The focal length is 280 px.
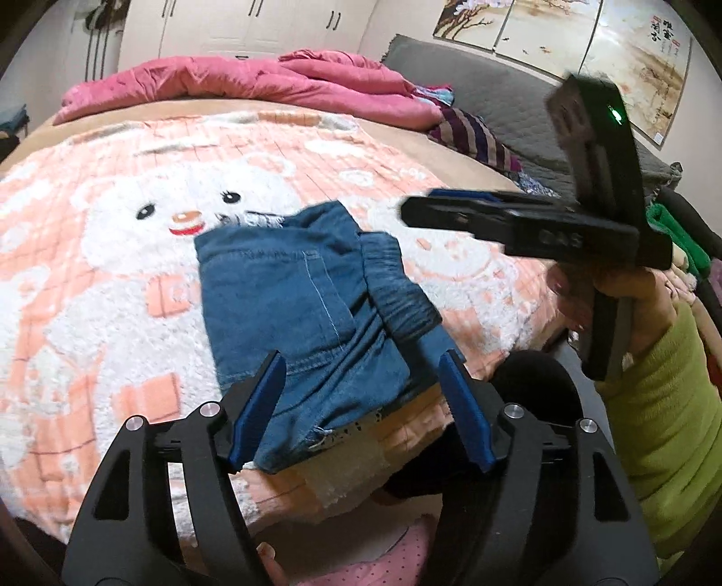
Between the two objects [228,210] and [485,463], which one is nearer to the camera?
[485,463]

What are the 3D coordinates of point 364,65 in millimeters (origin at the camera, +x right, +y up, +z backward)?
(23, 1153, -1102)

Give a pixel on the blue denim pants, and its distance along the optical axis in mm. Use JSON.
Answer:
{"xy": [312, 311], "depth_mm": 179}

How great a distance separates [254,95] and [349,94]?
358mm

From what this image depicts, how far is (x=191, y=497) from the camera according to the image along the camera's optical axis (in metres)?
0.042

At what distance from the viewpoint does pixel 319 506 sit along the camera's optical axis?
0.491 ft

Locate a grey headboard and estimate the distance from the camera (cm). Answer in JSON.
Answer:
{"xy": [497, 104], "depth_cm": 115.0}

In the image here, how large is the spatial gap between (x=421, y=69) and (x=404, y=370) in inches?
81.89

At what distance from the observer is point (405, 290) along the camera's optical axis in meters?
0.180

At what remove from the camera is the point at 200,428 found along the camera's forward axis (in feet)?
0.212

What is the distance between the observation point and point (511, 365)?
26.0 cm

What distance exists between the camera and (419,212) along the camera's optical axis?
148mm

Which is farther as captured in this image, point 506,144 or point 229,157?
point 506,144

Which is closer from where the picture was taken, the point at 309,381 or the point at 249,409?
the point at 249,409

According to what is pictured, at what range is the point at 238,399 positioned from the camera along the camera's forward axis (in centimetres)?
8.3

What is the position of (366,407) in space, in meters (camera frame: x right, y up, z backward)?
(0.004, -0.070, -0.152)

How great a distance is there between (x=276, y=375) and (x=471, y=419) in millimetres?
76

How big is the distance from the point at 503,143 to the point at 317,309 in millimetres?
1483

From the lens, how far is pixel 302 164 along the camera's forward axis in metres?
0.437
